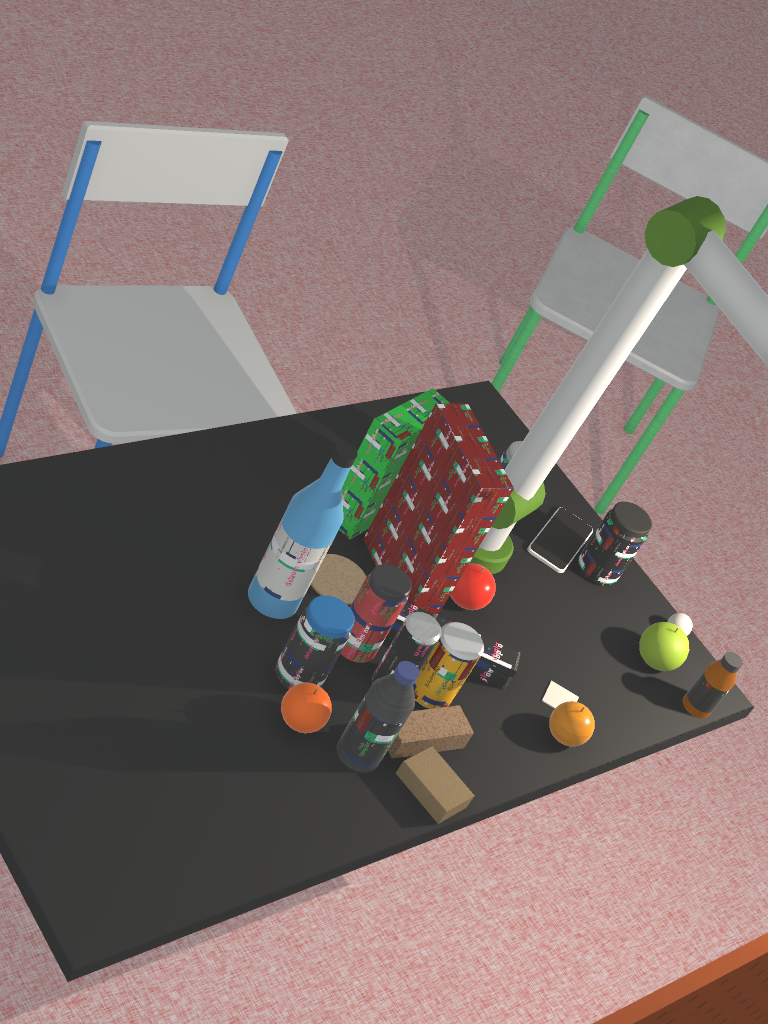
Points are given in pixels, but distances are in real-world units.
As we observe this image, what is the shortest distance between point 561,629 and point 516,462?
0.281 meters

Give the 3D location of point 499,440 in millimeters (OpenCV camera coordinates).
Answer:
(196, -121, 2864)

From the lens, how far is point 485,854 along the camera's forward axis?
3.352 m

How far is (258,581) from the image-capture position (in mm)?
2363

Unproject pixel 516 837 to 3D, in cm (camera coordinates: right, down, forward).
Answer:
(26.7, 65.7, 341.3)

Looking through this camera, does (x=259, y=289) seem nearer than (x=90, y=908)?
No

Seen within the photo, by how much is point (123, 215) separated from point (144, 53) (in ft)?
2.711

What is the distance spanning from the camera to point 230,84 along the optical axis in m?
5.022

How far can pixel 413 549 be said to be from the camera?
96.05 inches

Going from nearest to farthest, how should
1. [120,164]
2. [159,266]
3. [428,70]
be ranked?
[120,164]
[159,266]
[428,70]

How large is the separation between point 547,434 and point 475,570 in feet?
0.769

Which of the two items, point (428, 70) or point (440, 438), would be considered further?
point (428, 70)

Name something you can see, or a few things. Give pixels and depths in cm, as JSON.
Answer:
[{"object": "jar", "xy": [614, 543], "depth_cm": 263.3}, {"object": "can", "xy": [448, 665], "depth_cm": 230.8}]

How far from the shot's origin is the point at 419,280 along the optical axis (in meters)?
4.675

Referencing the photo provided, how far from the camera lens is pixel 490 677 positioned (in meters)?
2.445

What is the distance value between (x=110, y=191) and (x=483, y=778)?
146.2cm

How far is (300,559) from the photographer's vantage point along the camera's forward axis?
230.1cm

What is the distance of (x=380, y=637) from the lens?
234.6cm
